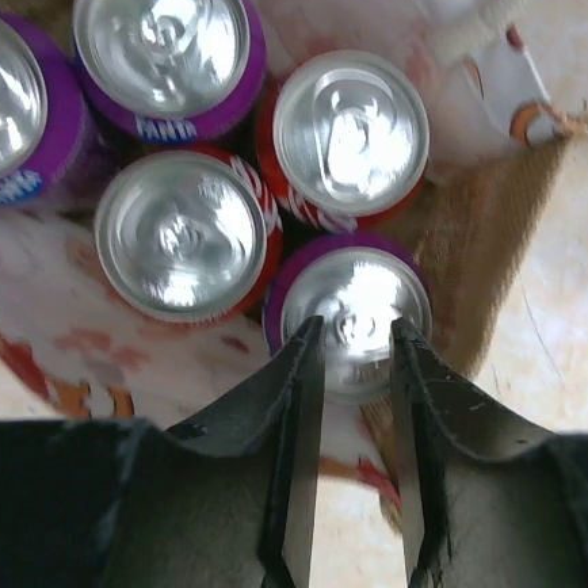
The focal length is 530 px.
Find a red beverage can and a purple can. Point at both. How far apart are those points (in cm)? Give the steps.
Red beverage can: at (343, 128), depth ≈ 18.1 cm
Purple can: at (168, 38), depth ≈ 17.2 cm
Gap in the image plane ≈ 6.3 cm
Depth gap = 18.1 − 17.2 = 0.9 cm
Distance = √(gap in the image plane² + depth gap²) = √(6.3² + 0.9²) = 6.4 cm
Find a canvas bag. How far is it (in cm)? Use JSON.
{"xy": [0, 263], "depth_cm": 17.9}
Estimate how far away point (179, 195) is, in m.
0.174
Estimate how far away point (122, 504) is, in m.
0.032
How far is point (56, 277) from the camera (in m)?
0.200
